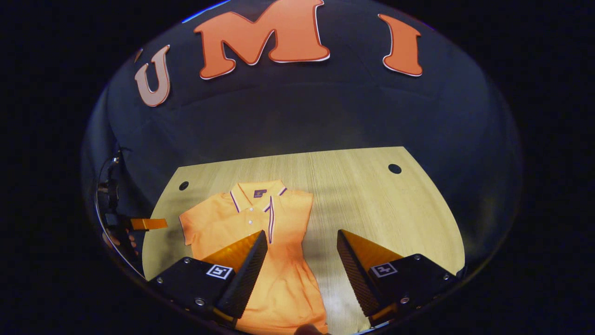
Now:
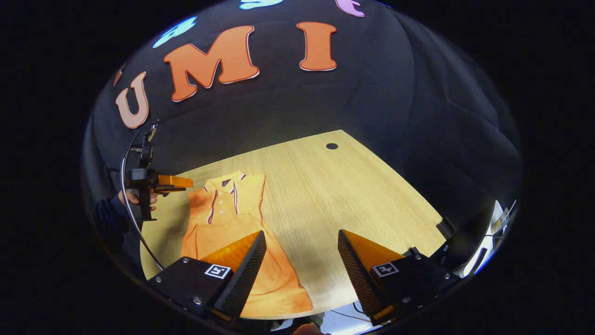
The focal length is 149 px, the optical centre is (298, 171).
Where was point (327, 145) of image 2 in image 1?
[389, 166]
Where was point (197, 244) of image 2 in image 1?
hidden
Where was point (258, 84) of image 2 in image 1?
[324, 73]
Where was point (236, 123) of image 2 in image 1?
[285, 118]
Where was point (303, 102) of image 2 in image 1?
[376, 107]
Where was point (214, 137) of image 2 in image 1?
[252, 131]
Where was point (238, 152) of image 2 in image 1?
[280, 153]
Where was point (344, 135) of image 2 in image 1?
[408, 156]
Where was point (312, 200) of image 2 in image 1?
hidden
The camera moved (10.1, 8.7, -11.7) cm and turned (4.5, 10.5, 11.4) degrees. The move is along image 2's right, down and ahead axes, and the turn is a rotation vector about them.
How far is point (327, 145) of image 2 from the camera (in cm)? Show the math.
Same point in image 1: (389, 166)
Lens distortion: too large to triangulate
Depth ≈ 59.5 cm
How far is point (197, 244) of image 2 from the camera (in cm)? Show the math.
Same point in image 1: hidden, so can't triangulate
Depth ≈ 30.5 cm
